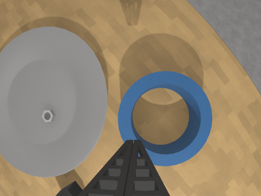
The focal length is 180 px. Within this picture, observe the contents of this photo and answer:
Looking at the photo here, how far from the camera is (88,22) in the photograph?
24.3 cm

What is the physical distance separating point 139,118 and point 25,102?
0.17 m

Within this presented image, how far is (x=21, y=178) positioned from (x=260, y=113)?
39.8 cm

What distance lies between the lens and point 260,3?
96.7 centimetres

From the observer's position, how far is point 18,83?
241 mm

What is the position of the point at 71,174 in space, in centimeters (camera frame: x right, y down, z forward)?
(-8.8, 11.0, 23.6)

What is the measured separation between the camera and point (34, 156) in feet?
0.75

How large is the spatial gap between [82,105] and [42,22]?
15.3 cm

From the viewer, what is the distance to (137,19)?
0.24 meters

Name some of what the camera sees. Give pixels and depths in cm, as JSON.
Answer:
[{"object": "plate", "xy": [39, 87], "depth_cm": 23.9}, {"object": "block", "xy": [67, 195], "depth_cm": 20.3}, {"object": "nut", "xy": [45, 117], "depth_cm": 23.2}]

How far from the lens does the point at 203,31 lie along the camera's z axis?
235 mm

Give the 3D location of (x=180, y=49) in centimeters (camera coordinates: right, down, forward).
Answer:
(6.7, -6.8, 23.5)

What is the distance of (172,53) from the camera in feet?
0.77

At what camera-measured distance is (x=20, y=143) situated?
234mm

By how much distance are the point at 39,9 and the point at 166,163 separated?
11.73 inches
